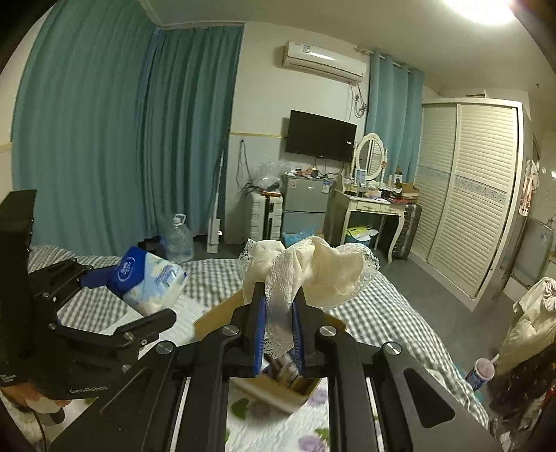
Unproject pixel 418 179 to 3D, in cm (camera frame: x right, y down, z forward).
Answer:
(179.7, -67.6, 224.7)

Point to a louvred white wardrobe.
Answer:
(476, 194)

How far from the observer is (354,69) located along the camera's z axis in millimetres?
1642

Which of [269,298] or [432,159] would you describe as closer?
[269,298]

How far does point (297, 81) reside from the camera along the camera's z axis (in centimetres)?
177.0

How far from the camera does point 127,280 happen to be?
15.1cm

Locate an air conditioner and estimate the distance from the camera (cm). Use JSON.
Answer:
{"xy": [325, 61], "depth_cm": 156.9}

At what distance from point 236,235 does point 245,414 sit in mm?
2060

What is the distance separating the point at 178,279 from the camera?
0.511ft

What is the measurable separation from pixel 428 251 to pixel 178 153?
2937mm

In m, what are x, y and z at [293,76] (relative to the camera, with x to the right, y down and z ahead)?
(0.169, -1.577, 1.745)

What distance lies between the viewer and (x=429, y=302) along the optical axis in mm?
1523

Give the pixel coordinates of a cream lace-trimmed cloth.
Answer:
[313, 271]

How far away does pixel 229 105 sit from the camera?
1.787 m

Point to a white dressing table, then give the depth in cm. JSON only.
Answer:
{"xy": [374, 205], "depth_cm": 193.6}

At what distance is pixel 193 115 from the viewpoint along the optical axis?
173.8 cm

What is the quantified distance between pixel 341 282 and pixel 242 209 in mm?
2100

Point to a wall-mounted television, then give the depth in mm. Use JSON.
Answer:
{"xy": [320, 135], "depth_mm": 1958}

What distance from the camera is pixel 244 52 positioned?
5.168 feet

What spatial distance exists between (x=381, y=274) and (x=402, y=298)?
0.519 feet

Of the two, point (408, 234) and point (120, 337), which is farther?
point (408, 234)

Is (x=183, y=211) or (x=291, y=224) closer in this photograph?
(x=291, y=224)
